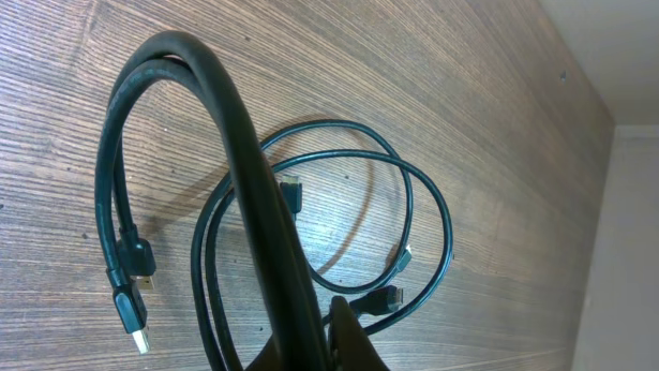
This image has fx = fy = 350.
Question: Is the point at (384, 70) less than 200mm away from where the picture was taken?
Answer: no

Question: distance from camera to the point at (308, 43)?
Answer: It's about 253mm away.

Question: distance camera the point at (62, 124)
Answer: It's about 168mm away.

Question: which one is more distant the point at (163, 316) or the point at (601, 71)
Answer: The point at (601, 71) is further.

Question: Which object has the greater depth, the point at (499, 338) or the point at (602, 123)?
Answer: The point at (602, 123) is the more distant one.

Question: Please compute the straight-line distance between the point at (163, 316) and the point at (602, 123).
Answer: Roughly 869mm in a straight line.

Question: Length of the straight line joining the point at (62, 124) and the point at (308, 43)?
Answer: They're about 162mm apart.

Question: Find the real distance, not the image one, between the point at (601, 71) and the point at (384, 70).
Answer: Close to 535mm.

